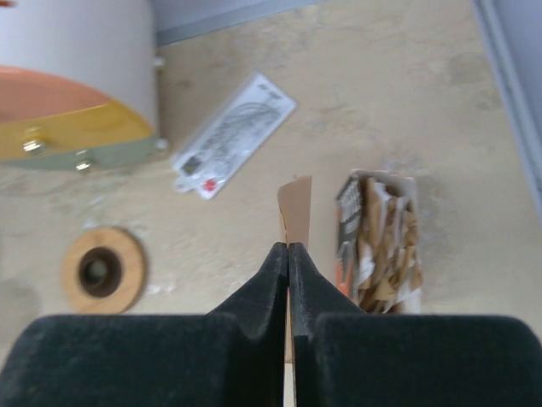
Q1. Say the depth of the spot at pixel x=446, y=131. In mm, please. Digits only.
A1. 456

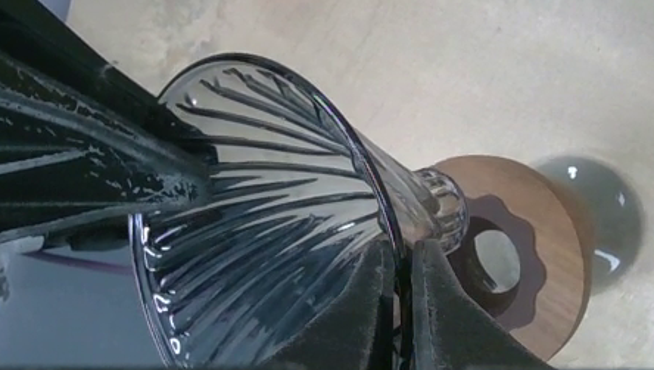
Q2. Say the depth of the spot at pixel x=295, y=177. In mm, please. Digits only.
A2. 197

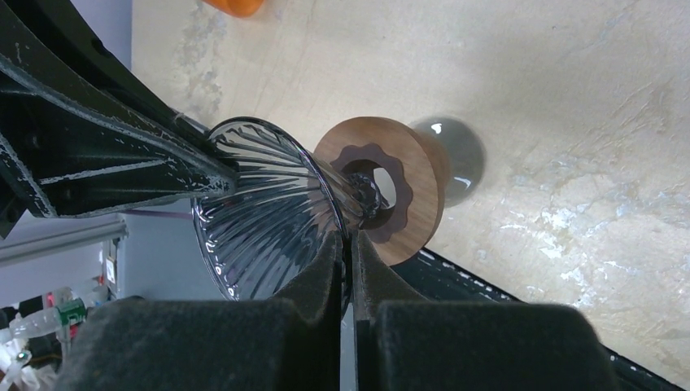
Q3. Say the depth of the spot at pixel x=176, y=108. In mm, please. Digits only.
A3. 574

